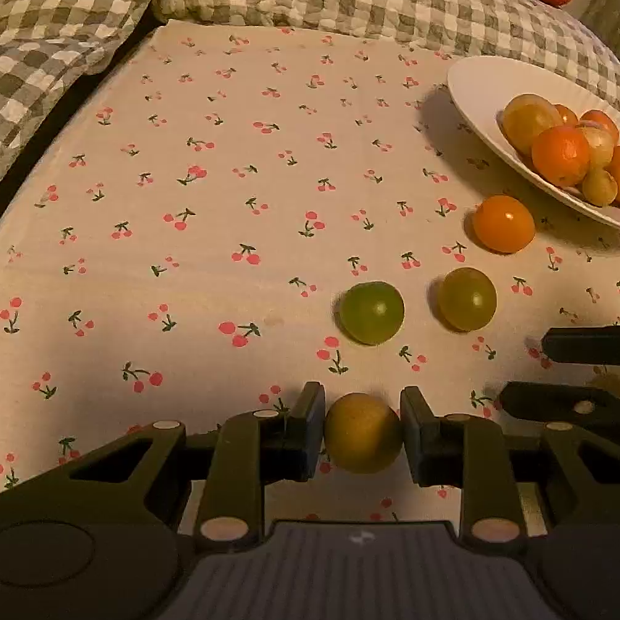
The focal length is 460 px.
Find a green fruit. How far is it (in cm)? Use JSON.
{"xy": [372, 312], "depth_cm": 19.3}
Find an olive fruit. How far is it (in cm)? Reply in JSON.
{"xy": [467, 298], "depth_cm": 20.8}
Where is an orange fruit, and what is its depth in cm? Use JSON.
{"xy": [503, 225], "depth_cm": 24.5}
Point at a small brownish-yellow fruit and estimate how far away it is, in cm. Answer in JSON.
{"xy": [364, 441], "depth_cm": 13.6}
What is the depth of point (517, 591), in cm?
4.7
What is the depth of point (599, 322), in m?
0.248
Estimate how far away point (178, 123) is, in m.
0.265
